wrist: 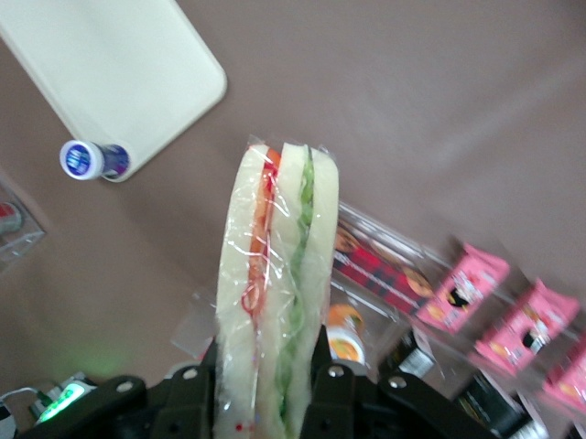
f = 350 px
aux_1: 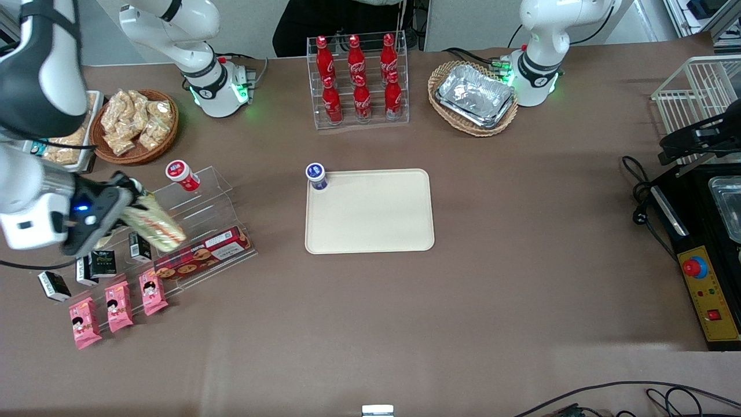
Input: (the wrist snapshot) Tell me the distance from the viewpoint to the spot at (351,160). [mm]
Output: 513 millimeters.
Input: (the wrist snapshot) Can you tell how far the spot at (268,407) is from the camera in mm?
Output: 116 millimeters.
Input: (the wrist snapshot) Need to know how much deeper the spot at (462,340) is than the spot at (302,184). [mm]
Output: 352 millimeters.
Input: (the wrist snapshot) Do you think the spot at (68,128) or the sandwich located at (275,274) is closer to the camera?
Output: The sandwich located at (275,274).
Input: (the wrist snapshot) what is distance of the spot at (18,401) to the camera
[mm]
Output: 652 millimeters.
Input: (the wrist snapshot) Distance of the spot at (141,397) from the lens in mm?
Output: 102 millimeters.
